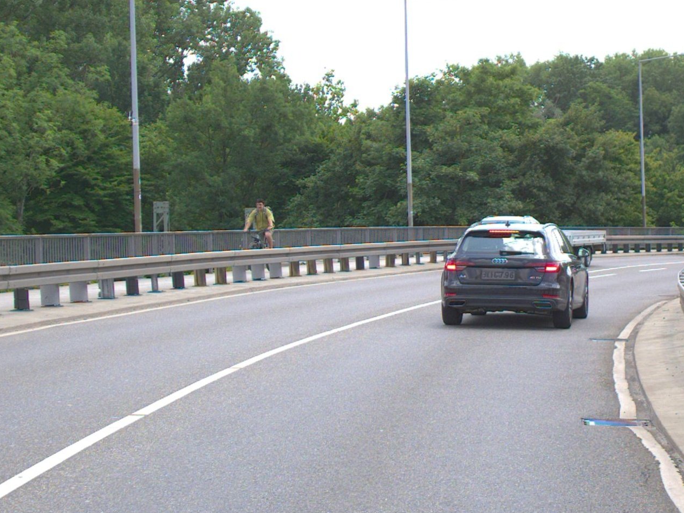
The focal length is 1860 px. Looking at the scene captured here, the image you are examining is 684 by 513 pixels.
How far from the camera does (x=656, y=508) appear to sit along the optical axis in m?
9.87

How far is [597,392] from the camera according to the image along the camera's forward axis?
1637cm

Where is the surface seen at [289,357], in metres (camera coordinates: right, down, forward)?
(-0.56, 1.05, 19.57)

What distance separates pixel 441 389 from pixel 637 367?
3172 millimetres

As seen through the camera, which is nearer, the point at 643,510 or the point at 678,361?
the point at 643,510

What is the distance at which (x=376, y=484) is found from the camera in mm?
10588

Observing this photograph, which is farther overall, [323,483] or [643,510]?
[323,483]

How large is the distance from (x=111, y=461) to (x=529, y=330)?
14.1 meters

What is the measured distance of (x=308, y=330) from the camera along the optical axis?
23999 millimetres

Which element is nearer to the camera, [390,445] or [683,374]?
[390,445]

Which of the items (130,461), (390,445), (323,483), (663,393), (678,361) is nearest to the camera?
(323,483)

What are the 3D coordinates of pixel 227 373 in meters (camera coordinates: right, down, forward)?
(-1.07, 1.09, 17.38)

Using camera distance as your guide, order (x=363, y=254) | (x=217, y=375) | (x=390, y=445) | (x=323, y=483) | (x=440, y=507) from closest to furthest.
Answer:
(x=440, y=507)
(x=323, y=483)
(x=390, y=445)
(x=217, y=375)
(x=363, y=254)

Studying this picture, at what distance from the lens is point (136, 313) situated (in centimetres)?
2726

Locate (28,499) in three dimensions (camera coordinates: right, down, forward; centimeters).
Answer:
(-163, 126, 970)

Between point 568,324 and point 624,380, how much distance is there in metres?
7.22

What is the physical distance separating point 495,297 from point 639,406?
9289 mm

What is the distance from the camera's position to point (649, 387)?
1668 cm

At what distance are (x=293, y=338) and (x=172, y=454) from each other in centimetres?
1068

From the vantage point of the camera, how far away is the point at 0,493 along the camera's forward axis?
9.98 m

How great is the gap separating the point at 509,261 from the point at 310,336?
10.3 feet

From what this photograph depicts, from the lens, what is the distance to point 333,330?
79.1 feet

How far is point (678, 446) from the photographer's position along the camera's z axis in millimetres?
12516
